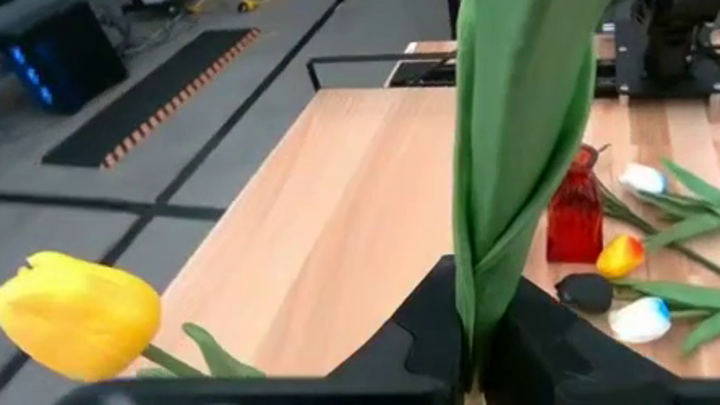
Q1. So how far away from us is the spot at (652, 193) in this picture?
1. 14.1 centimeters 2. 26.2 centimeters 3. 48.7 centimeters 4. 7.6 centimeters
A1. 3. 48.7 centimeters

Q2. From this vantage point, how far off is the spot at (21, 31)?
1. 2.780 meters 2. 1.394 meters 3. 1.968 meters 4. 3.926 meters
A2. 1. 2.780 meters

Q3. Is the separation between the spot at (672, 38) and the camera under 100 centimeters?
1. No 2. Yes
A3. 2. Yes

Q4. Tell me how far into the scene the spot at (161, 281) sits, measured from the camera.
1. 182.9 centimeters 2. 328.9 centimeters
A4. 1. 182.9 centimeters

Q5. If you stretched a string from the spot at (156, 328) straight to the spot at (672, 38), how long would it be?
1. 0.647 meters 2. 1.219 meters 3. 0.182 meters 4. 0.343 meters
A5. 1. 0.647 meters

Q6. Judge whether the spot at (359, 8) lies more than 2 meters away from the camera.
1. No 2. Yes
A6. 2. Yes

